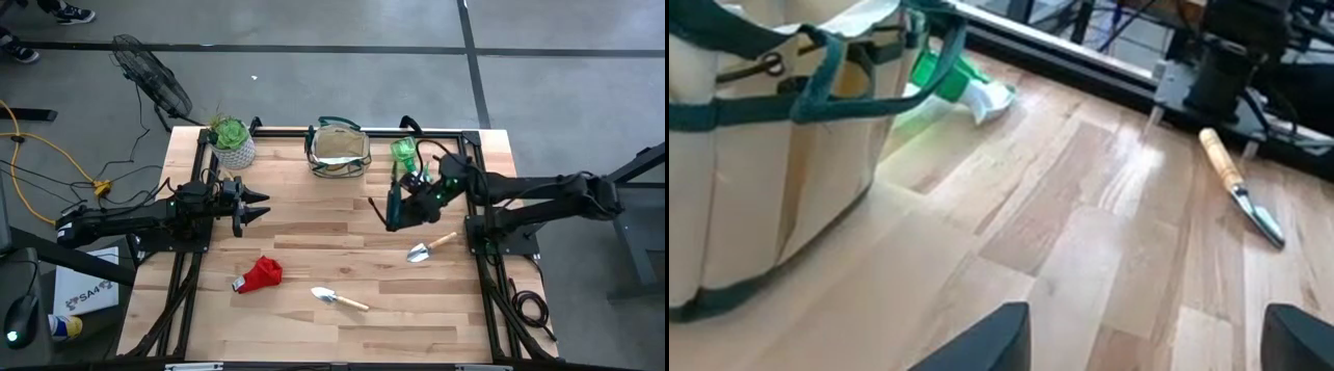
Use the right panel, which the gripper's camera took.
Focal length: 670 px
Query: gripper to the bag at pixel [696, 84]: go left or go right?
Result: Left
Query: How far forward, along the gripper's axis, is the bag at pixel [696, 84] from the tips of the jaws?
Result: About 13.8 cm
